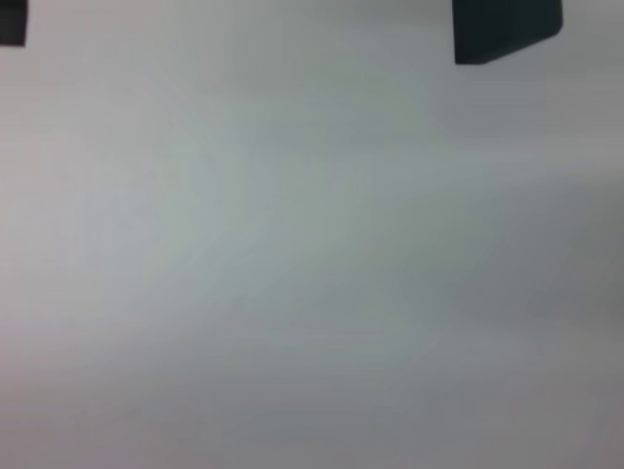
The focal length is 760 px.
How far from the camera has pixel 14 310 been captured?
253 mm

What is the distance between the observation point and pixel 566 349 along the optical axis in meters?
0.234

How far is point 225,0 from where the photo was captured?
32.8 centimetres

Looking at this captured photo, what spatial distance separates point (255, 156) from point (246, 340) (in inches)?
2.92

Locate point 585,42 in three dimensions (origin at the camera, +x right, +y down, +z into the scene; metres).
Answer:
(0.108, -0.076, 0.302)

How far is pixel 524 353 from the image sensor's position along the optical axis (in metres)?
0.234

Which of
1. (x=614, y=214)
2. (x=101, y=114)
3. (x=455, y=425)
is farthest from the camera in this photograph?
(x=101, y=114)

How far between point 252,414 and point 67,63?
0.170m

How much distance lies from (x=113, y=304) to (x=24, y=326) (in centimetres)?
2.8

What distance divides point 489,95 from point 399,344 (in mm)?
109

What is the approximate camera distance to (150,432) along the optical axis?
0.747ft

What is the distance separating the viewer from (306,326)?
24.3 centimetres

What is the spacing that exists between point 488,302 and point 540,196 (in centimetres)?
4.6

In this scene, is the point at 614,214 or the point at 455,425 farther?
the point at 614,214

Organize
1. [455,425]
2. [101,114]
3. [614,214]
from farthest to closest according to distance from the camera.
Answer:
[101,114] > [614,214] > [455,425]

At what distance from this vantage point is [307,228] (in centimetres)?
26.3

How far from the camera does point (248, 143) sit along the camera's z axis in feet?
0.936

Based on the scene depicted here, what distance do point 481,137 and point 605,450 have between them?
11.6 cm

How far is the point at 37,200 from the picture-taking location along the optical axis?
0.908 ft

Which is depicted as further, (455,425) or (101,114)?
(101,114)

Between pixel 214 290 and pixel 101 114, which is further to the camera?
pixel 101 114

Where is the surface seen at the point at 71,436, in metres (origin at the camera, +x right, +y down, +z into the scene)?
(-0.071, 0.060, 0.229)

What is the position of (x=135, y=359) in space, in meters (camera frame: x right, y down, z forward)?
(-0.055, 0.039, 0.241)
